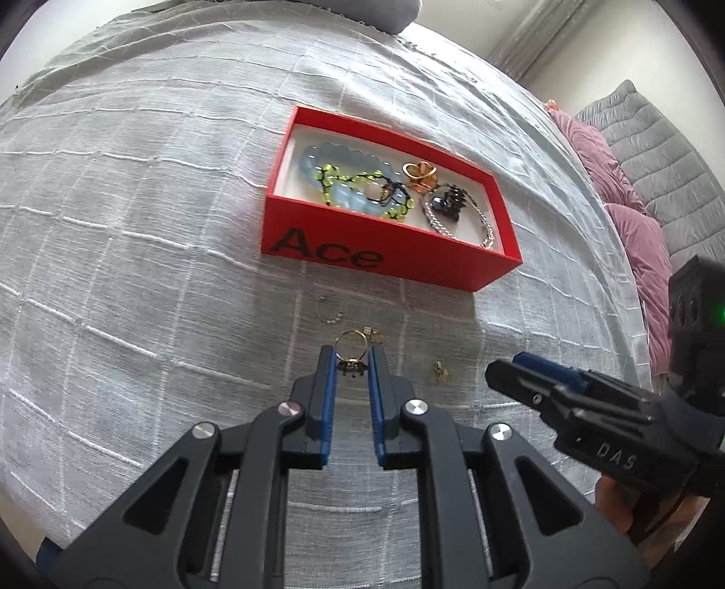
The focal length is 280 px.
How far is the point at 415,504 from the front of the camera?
14.0 centimetres

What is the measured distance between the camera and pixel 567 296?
0.293 meters

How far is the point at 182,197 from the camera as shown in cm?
16.7

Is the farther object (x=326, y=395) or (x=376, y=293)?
(x=376, y=293)

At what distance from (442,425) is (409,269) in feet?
0.438

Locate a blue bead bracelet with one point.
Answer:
[335,156]

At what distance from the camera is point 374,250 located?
0.558 ft

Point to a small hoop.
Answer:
(328, 312)

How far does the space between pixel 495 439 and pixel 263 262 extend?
0.158 m

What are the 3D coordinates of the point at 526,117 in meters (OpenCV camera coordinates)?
(0.574, -0.550, 0.653)

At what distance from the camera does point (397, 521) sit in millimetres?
131

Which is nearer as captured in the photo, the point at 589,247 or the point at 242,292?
the point at 242,292

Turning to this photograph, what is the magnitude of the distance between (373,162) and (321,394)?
15.8 cm

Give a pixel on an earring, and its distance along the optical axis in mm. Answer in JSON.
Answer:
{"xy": [439, 369], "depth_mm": 185}

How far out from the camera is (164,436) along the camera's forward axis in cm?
11.1

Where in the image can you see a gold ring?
(351,333)

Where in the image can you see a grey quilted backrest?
(670, 150)

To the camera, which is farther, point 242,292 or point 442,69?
point 442,69

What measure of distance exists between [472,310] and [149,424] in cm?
24.4

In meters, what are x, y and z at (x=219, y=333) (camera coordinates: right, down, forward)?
(-0.075, 0.028, 0.146)

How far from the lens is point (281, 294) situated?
0.169 metres

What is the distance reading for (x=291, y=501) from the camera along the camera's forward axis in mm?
121
